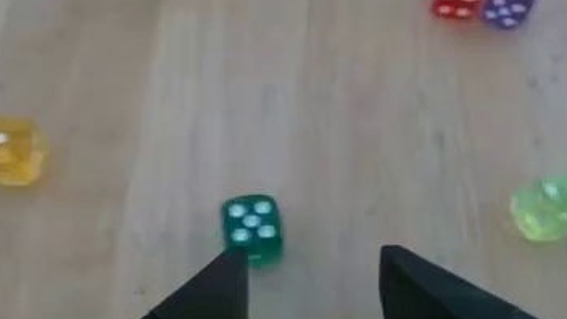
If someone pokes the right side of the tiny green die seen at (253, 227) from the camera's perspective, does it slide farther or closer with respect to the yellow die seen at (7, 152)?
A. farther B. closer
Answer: B
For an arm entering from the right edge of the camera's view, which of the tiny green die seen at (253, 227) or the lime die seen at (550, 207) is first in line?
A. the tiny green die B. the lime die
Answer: B
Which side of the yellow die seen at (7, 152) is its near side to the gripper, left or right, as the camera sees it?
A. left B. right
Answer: B
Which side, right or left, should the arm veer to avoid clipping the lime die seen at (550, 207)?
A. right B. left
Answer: B
